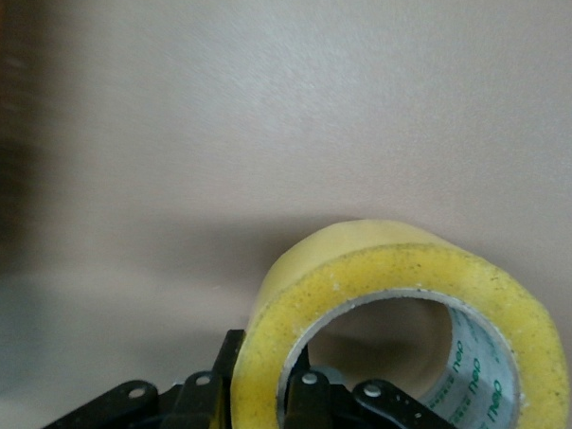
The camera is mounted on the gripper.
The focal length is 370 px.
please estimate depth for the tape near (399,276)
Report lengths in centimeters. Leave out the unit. 11.1
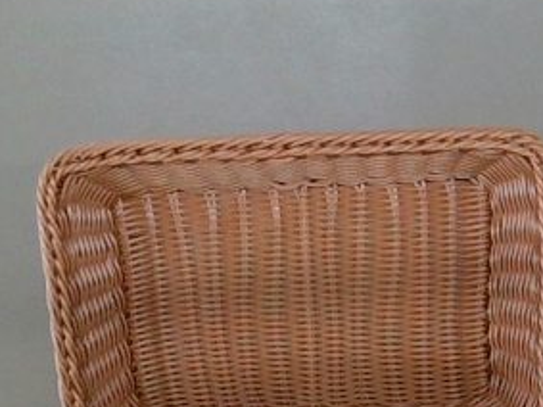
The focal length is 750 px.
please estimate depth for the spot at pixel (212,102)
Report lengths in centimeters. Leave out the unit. 54.6
